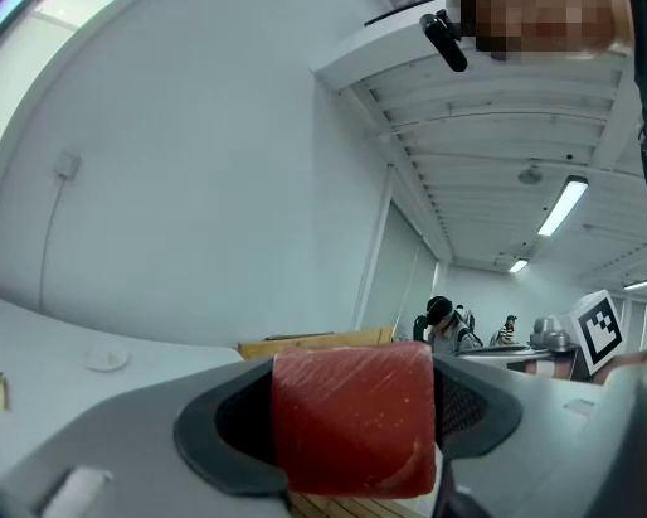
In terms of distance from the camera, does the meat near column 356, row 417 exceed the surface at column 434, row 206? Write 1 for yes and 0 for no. 0
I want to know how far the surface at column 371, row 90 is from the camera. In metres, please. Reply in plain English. The camera sees the surface at column 371, row 90 at a depth of 1.205m.
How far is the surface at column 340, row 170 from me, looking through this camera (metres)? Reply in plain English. The surface at column 340, row 170 lies at roughly 1.311m from the camera.
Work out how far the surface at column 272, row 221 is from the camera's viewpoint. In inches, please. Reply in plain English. From the viewpoint of this photo, the surface at column 272, row 221 is 39.4in away.
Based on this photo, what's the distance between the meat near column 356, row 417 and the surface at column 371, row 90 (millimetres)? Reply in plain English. The meat near column 356, row 417 and the surface at column 371, row 90 sit about 1855mm from each other.
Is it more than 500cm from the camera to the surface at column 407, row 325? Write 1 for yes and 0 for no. 0
